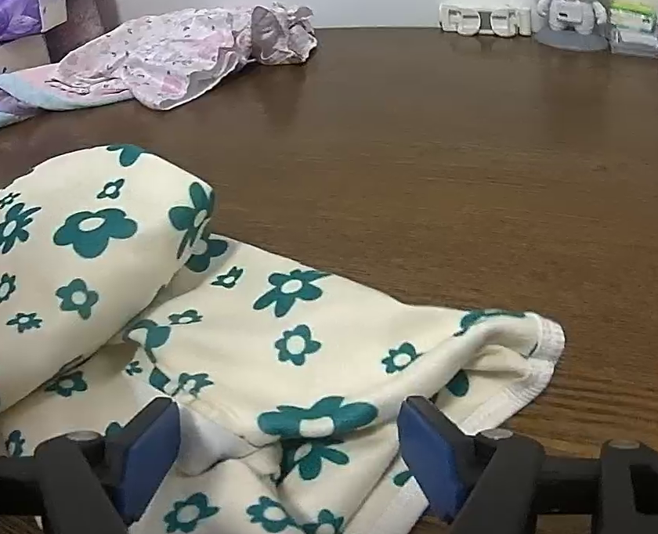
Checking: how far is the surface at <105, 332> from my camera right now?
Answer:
around 19.9 centimetres
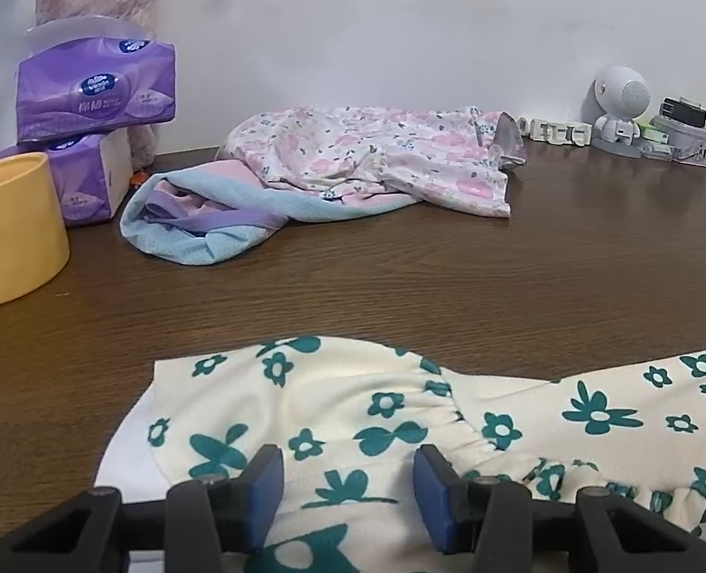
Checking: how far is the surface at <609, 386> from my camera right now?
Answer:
around 18.8 centimetres
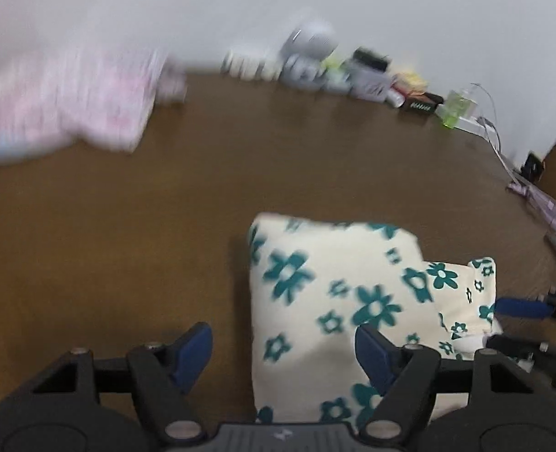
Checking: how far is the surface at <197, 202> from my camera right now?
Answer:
around 29.9 centimetres
